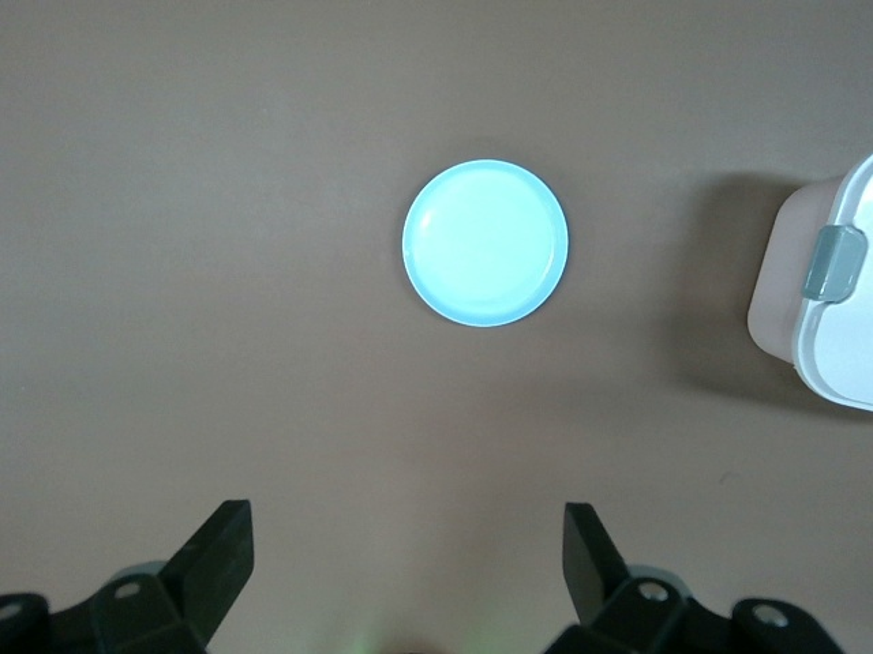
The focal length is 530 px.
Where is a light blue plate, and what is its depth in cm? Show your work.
Pixel: (486, 225)
Edge pixels: (485, 160), (485, 326)
Span in pixels = 326 - 160 = 166 px
True span: about 18.6 cm
Distance = focal length * true span / span in pixels = 530 * 18.6 / 166 = 59.4 cm
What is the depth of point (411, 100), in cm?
58.9
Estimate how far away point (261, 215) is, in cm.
61.6
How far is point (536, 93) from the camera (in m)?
0.584
